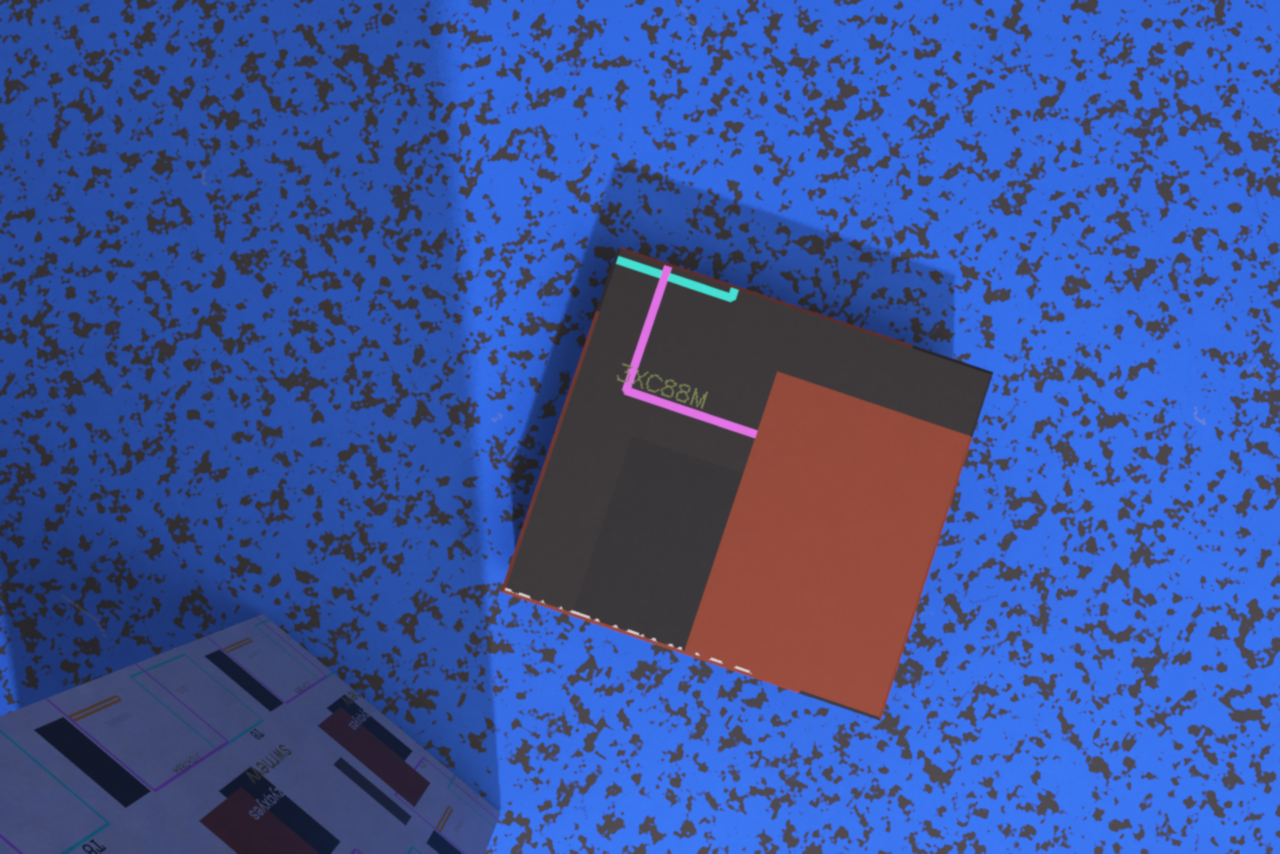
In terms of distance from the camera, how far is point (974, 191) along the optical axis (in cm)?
23.6

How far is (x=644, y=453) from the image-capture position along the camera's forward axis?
0.206m

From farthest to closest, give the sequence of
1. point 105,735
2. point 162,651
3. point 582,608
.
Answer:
point 162,651 > point 582,608 > point 105,735

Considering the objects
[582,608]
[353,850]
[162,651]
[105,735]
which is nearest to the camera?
[105,735]

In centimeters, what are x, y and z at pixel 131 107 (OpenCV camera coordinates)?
(-11.7, -7.4, 23.7)

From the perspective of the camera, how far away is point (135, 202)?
9.29 inches

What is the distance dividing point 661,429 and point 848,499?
4.0 centimetres

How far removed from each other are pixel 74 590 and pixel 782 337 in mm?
168

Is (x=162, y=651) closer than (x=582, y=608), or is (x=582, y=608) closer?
(x=582, y=608)

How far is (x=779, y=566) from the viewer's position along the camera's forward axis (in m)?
0.205

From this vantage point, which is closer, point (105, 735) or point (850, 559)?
point (105, 735)

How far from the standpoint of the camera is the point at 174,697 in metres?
0.172

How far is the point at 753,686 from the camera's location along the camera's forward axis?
0.232 metres

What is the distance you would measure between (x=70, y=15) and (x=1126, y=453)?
0.863 feet

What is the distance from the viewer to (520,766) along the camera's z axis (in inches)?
9.09

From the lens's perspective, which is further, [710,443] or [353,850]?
[710,443]

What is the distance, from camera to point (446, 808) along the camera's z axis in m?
0.211

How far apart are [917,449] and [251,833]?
5.41 inches

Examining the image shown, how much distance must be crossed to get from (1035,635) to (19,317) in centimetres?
24.2

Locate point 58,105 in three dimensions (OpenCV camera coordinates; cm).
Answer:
(-13.4, -7.4, 23.7)

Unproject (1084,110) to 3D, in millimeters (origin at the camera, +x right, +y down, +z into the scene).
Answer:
(103, -73, 237)

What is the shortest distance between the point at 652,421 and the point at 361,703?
92 millimetres

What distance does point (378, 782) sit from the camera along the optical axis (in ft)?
0.654
